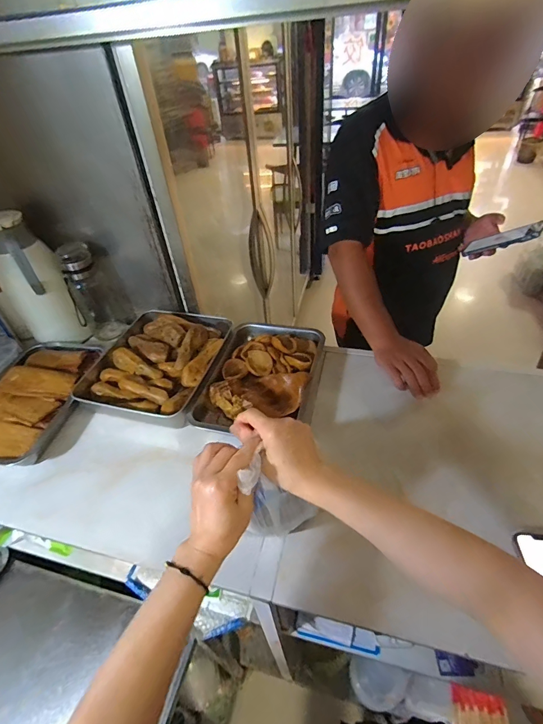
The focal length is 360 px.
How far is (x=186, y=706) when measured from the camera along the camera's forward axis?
928 millimetres

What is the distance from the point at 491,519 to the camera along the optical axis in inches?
20.23

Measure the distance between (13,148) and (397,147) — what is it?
0.782m

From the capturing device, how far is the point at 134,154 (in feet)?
2.118

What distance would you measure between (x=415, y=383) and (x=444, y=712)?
2.810 feet

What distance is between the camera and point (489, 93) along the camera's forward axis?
2.173ft

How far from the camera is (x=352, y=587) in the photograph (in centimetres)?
47.4

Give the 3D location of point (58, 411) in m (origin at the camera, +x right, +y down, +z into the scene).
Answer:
(-0.402, 0.093, 0.675)

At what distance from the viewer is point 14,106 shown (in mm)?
659

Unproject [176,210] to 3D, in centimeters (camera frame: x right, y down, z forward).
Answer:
(-18.8, -29.9, 70.7)

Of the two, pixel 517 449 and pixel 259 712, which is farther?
pixel 259 712

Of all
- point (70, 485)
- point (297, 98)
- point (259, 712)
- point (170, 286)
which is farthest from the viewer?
point (297, 98)

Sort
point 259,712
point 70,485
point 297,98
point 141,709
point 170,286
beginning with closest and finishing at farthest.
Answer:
point 141,709
point 70,485
point 170,286
point 259,712
point 297,98

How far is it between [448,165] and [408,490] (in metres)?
0.711

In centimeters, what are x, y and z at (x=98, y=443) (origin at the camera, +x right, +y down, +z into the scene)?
(-31.6, 15.0, 65.4)

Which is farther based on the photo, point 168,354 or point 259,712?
point 259,712

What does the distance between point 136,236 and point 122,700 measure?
2.412 ft

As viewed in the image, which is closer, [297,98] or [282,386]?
[282,386]

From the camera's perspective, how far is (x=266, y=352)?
76.0 centimetres

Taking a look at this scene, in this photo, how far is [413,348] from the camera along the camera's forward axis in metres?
0.713

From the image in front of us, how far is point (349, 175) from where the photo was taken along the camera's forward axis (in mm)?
751

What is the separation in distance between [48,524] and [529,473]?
0.762 m

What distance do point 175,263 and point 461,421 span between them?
2.163 ft
